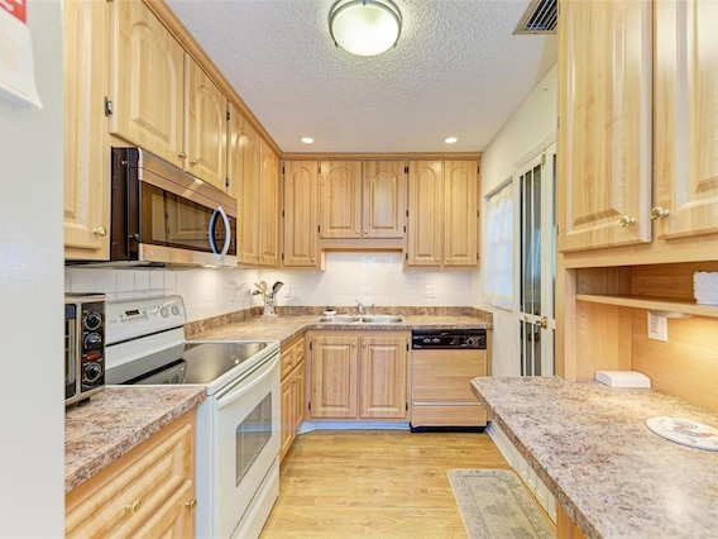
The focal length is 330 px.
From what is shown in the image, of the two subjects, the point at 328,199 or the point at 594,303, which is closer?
the point at 594,303

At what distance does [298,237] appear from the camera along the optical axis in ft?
10.5

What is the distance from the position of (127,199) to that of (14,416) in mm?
999

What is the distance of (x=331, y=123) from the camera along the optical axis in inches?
99.0

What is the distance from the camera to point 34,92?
0.48 m

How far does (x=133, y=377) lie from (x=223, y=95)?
164 cm

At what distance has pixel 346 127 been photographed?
2.57m

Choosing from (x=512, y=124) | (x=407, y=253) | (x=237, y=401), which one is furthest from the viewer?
(x=407, y=253)

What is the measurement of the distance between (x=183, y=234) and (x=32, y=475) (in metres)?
1.19

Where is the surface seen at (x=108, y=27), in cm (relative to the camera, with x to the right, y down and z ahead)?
(-89, -86, 123)

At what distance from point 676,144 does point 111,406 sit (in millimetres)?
1650

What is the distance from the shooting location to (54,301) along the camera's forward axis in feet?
1.71

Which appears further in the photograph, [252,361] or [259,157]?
[259,157]

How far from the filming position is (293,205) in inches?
126

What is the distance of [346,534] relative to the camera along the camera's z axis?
5.64ft

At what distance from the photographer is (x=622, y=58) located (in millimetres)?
834

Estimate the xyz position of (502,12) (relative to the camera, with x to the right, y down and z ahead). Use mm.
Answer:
(619, -1105, 1395)

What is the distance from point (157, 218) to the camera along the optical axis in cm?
135

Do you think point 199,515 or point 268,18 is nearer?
point 199,515

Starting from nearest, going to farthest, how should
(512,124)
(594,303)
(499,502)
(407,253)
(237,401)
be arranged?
1. (594,303)
2. (237,401)
3. (499,502)
4. (512,124)
5. (407,253)

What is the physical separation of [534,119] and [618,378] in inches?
61.8

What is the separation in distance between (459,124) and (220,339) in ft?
7.37

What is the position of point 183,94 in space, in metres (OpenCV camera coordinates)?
(-0.85, -0.85, 1.67)
